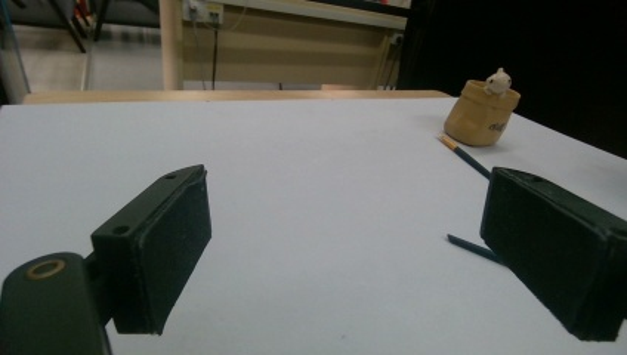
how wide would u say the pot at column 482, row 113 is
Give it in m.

It measures about 0.073 m.

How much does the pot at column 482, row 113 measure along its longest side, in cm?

I make the pot at column 482, row 113 about 10.5 cm.

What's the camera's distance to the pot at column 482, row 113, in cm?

The pot at column 482, row 113 sits about 42.7 cm away.

